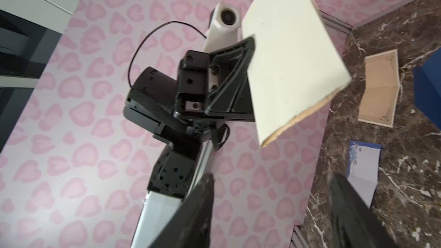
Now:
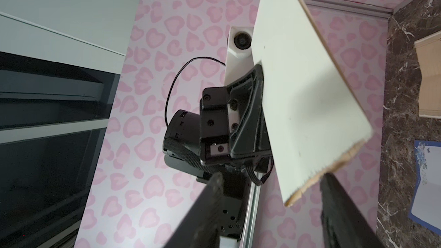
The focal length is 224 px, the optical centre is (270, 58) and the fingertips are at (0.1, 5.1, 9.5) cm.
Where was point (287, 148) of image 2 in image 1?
[273, 100]
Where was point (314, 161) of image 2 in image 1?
[300, 104]
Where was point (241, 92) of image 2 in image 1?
[224, 60]
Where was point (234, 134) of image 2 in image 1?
[214, 93]
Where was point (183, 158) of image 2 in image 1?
[149, 110]
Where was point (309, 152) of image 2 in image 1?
[297, 99]
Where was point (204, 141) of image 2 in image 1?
[182, 95]
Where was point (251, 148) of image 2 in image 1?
[226, 109]
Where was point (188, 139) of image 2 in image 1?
[155, 95]
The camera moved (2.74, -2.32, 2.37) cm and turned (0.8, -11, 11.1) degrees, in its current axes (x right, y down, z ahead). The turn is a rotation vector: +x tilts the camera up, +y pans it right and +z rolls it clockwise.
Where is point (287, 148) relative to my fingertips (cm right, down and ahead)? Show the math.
In image 1: (273, 100)
Lens distortion: small
With the camera's turn undone = (273, 100) rotated by (-0.8, 11, -11.1) degrees = (325, 99)
Parallax in y = 99 − 148 = -49 px
Pixels from centre = 99 − 58 = 41 px
Depth = (focal length × move down − pixels from centre × move ahead) / parallax = (224 × (-2.32) − 41 × 2.37) / (-49) = (-519.68 − 97.17) / (-49) = -616.85 / (-49) = 12.6 cm
Right of the camera ≈ 1.0 cm
Down from the camera ≈ 4.7 cm
From the fingertips = (right, down, depth) − fingertips = (1.0, 4.7, 12.6) − (0.1, 5.1, 9.5) = (0.9, -0.4, 3.1) cm
Is that point where the fingertips would close? no
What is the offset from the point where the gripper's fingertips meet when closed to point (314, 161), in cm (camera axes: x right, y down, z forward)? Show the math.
In image 1: (300, 104)
Lens distortion: small
With the camera's turn undone = (300, 104) rotated by (-0.8, 11, -11.1) degrees = (355, 98)
Parallax in y = 98 − 161 = -63 px
Pixels from centre = 98 − 58 = 40 px
Depth = (focal length × move down − pixels from centre × move ahead) / parallax = (224 × (-2.32) − 40 × 2.37) / (-63) = (-519.68 − 94.8) / (-63) = -614.48 / (-63) = 9.8 cm
Right of the camera ≈ 1.9 cm
Down from the camera ≈ 4.2 cm
From the fingertips = (right, down, depth) − fingertips = (1.9, 4.2, 9.8) − (0.1, 5.1, 9.5) = (1.8, -0.9, 0.3) cm
Is that point where the fingertips would close? maybe
